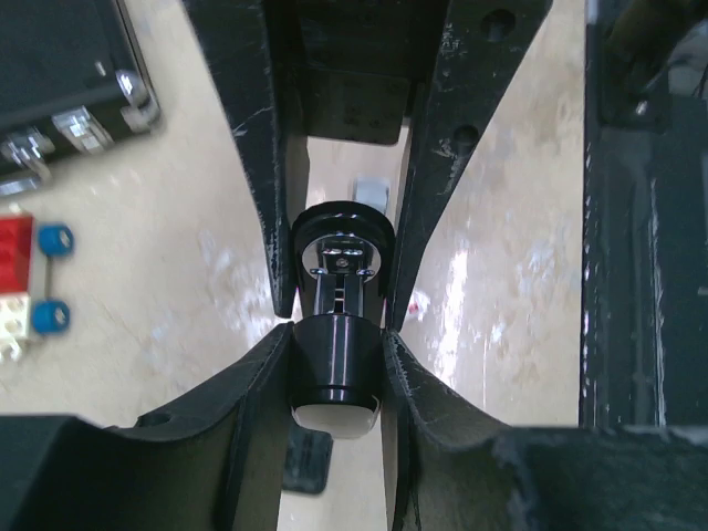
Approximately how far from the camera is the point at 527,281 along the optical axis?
1.234 feet

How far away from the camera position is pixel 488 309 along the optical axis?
0.367 m

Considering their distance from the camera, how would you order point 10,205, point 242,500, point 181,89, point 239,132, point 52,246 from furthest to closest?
1. point 181,89
2. point 10,205
3. point 52,246
4. point 239,132
5. point 242,500

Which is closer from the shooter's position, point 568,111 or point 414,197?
point 414,197

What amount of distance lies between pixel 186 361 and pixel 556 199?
35.5 cm

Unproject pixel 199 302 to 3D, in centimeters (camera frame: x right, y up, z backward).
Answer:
(-13.2, -2.7, -35.3)

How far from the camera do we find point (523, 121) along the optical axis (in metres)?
0.424

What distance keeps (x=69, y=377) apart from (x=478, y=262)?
0.344 meters

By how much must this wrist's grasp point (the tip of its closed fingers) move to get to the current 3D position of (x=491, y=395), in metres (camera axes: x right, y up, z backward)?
(0.113, -0.078, -0.198)

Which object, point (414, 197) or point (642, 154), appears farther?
point (642, 154)

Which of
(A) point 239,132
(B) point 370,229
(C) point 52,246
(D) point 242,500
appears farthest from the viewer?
(C) point 52,246

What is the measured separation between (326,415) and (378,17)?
0.110 metres

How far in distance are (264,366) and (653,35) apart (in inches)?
18.87

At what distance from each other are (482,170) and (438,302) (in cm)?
13.6

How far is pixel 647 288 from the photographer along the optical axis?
0.375 meters

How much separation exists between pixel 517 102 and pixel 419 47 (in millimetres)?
352

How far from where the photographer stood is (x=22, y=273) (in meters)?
0.314

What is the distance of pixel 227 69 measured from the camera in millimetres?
110

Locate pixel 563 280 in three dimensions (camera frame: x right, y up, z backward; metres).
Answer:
(0.179, -0.010, -0.379)

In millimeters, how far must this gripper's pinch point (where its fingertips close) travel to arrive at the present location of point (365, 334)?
25

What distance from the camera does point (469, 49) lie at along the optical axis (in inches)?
3.95

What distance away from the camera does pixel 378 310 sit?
156 mm

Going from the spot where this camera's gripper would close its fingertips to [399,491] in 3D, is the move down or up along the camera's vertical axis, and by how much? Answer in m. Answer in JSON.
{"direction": "down", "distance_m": 0.021}

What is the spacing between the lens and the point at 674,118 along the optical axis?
0.425 metres

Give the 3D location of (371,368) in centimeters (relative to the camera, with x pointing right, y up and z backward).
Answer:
(0.3, -2.8, -12.2)

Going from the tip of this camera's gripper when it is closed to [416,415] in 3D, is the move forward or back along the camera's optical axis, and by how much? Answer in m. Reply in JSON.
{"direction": "back", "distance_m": 0.071}

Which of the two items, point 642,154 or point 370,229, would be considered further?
point 642,154
